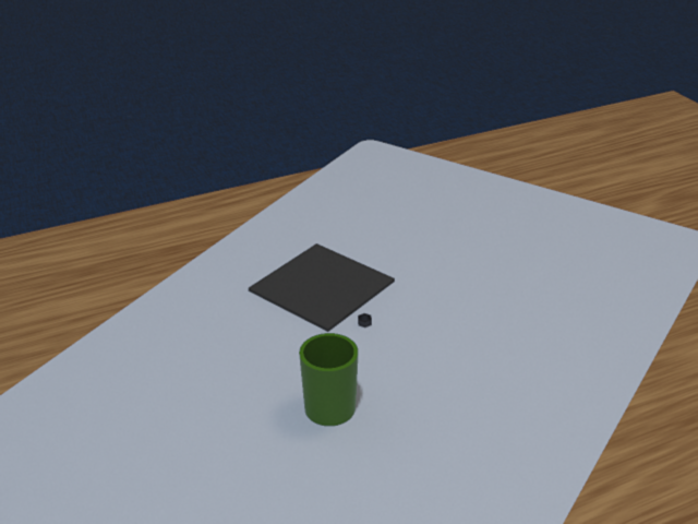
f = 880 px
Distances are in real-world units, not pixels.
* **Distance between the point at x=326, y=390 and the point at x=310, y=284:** 15 centimeters
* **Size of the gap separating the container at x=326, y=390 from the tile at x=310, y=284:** 6 centimeters
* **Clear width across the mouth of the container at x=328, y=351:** 3 centimeters
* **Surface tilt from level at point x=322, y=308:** 0 degrees
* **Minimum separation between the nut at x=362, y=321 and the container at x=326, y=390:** 7 centimeters
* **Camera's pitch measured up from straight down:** 56 degrees
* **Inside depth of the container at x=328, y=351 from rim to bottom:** 4 centimeters
